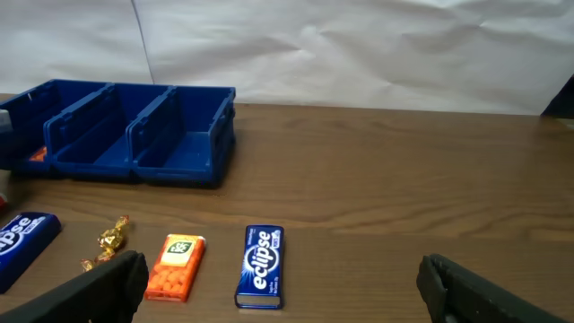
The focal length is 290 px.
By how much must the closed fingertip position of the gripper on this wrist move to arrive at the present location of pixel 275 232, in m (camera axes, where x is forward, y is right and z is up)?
(0.193, -0.010, -0.038)

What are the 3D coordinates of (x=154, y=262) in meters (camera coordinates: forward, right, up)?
(0.285, -0.127, -0.096)

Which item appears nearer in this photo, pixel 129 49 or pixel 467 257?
pixel 467 257

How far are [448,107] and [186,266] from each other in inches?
22.67

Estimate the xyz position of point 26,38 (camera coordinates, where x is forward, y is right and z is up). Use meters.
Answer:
(0.549, -0.487, 0.237)

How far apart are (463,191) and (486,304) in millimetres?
376

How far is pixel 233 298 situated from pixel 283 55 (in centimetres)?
43.4

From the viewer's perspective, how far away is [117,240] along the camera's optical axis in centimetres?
29.2

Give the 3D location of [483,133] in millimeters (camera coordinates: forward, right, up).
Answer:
(536, 365, 57)

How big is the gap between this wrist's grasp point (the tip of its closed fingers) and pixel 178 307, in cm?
19.7

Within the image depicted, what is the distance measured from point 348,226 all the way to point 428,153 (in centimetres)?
22.7

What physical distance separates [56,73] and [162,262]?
1.788 ft

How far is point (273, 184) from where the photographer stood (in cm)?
39.2

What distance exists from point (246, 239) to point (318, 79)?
1.262 ft

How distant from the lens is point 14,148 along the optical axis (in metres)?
0.395

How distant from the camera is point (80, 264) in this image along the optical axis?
0.281 meters

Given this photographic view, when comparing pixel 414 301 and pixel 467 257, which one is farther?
pixel 467 257

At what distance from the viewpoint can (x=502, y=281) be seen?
27.9 centimetres

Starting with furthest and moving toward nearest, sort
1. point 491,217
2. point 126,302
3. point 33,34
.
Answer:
1. point 33,34
2. point 491,217
3. point 126,302

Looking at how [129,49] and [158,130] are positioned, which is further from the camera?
[129,49]

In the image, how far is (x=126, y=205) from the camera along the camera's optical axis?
351mm

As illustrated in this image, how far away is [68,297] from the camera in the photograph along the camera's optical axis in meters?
0.064

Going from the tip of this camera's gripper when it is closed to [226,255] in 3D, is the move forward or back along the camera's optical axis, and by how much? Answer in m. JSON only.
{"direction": "forward", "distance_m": 0.195}

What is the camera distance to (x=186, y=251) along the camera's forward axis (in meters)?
0.278

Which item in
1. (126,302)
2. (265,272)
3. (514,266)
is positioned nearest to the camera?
(126,302)

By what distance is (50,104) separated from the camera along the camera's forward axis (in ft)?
1.474

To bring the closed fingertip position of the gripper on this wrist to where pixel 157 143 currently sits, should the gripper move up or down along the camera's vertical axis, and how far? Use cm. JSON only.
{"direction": "up", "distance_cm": 5.9}
